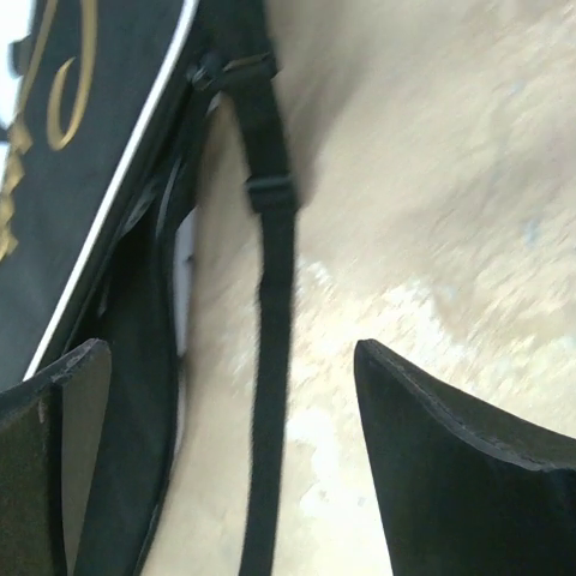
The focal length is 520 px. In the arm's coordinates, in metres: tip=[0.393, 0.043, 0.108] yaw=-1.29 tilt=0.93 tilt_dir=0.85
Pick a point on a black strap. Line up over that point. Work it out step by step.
Black strap: at (268, 165)
Going straight down, the gripper lands at: (366, 303)
Gap right in the picture ≈ -0.044 m
Gap up in the picture ≈ 0.062 m
Picture right, in the arm's axes = (cos(yaw), sin(yaw)) = (cos(-1.29), sin(-1.29)) = (0.277, -0.961)
Picture up, in the arm's axes = (-sin(yaw), cos(yaw)) = (0.961, 0.277)
Move = gap right × picture right + gap up × picture up = -0.044 × (0.277, -0.961) + 0.062 × (0.961, 0.277) = (0.047, 0.059) m
Target = tip + move = (0.393, 0.043) + (0.047, 0.059) = (0.440, 0.102) m
Distance to move = √(0.047² + 0.059²) = 0.075 m
Lined up already (within 0.02 m)? 0.075 ≥ 0.02, so no
